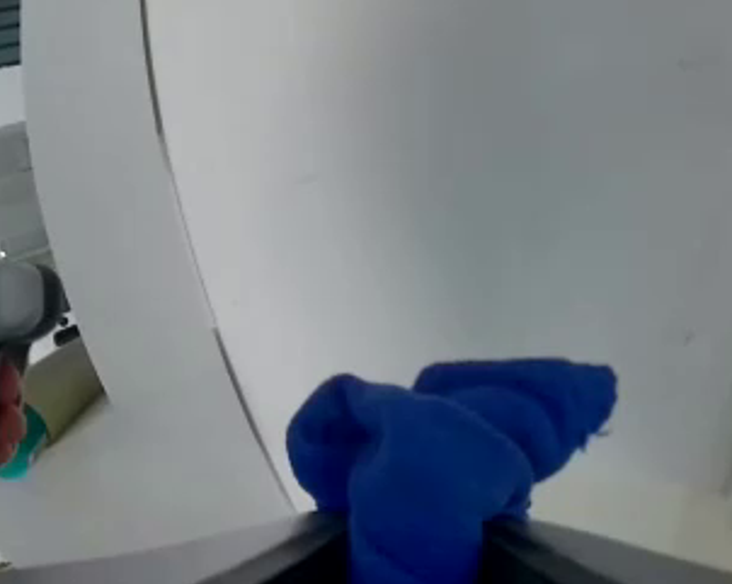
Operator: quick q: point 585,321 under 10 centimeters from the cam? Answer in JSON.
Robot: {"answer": false}
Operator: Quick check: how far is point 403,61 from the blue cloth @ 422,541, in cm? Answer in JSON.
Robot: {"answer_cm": 28.5}
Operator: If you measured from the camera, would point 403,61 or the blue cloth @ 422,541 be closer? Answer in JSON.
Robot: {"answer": "blue cloth @ 422,541"}
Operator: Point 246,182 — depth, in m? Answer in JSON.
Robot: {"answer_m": 0.478}
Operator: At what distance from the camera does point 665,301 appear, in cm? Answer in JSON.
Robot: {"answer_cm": 16.0}
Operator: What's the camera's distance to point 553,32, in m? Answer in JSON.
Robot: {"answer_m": 0.167}
